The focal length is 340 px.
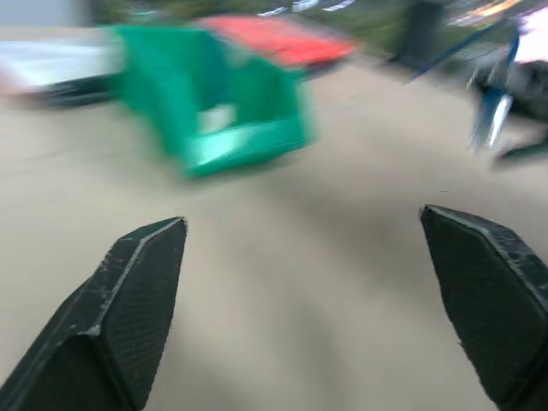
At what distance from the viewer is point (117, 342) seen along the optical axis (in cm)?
5.8

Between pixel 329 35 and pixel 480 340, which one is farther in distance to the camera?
pixel 329 35

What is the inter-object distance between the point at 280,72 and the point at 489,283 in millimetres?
245

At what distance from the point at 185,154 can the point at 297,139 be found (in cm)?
9.3

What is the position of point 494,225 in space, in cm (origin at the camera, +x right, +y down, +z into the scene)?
(4.9, 0.4, 7.5)

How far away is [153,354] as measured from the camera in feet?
0.238

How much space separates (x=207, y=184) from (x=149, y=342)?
17.7 cm

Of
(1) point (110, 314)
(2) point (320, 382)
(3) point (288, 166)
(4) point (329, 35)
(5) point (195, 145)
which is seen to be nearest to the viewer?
(1) point (110, 314)

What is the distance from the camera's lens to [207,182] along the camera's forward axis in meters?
0.243

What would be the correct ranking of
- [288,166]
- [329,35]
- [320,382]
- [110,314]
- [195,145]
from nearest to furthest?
[110,314] → [320,382] → [195,145] → [288,166] → [329,35]

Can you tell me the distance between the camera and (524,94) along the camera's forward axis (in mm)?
138

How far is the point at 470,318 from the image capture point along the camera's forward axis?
0.075 meters

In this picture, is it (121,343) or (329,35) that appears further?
(329,35)

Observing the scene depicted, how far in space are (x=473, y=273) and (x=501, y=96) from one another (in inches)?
4.04

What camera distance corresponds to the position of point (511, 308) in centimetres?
6.2

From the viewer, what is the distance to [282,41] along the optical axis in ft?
1.473

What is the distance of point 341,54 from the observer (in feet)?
1.719

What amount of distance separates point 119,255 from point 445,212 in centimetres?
7.9

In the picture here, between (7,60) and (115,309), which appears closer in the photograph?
(115,309)

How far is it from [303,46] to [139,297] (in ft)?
1.550

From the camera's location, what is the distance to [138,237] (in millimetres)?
74

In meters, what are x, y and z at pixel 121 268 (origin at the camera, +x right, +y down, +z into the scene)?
(-0.029, 0.012, 0.065)

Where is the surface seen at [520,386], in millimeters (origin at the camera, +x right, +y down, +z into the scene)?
(45, 33, 61)
